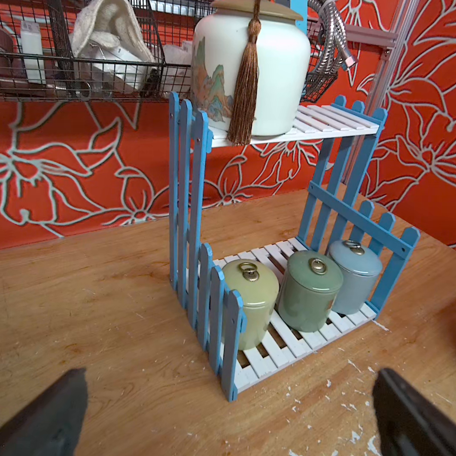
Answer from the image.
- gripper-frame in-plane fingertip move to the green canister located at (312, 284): right 115 mm, down 162 mm
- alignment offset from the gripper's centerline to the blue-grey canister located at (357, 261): right 195 mm, down 160 mm
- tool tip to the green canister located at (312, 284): 317 mm
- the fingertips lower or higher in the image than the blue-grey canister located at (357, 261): lower
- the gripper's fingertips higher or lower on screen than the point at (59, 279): lower
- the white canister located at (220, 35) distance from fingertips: 268 mm
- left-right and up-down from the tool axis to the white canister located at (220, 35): left 6 mm, up 108 mm
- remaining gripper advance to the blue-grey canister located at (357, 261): 295 mm
